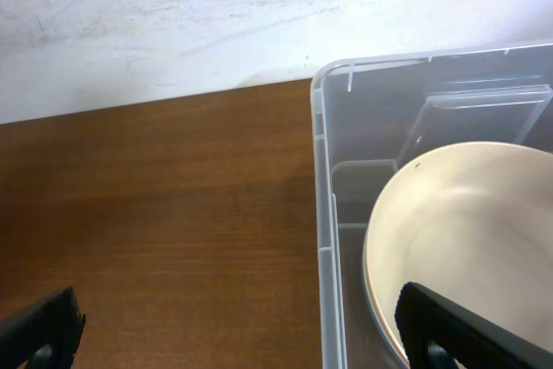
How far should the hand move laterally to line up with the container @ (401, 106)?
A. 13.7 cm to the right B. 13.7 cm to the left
A.
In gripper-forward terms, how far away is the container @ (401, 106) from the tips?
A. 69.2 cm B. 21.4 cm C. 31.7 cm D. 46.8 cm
B.
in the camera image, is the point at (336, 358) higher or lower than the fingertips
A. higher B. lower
B.
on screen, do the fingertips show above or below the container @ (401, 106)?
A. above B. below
B.
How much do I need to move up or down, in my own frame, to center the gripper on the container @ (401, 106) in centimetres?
0.8 cm up
